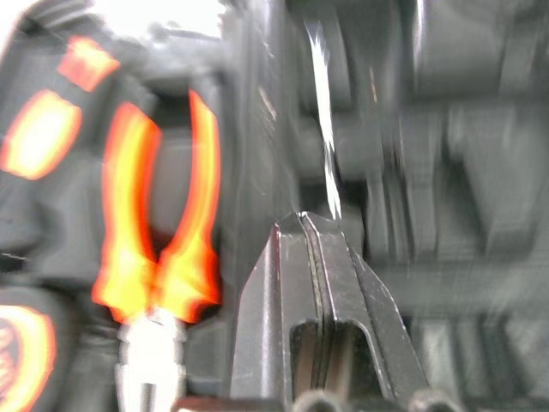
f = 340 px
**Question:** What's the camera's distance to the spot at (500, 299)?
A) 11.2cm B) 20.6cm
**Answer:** A)

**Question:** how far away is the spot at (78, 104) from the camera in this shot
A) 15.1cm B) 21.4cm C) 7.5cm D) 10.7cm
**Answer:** A)

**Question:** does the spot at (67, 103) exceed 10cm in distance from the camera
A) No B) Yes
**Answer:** B)

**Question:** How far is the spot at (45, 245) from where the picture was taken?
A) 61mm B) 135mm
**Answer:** B)

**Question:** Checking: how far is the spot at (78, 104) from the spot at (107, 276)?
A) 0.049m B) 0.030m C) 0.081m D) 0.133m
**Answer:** C)

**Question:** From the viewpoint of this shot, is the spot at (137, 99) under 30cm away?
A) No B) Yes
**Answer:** B)

